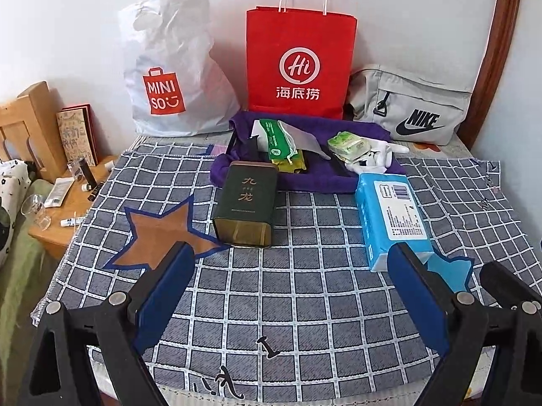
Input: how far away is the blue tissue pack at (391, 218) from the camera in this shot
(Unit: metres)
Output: 0.351 metres
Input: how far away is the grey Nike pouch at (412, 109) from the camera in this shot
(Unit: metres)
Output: 0.566 metres
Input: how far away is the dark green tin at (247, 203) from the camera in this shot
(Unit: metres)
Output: 0.346 metres
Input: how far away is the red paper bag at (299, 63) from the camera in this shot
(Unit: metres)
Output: 0.514 metres
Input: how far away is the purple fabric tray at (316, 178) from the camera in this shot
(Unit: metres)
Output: 0.438 metres
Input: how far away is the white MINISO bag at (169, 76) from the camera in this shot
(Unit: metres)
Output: 0.425 metres
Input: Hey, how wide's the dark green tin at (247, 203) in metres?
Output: 0.080 metres
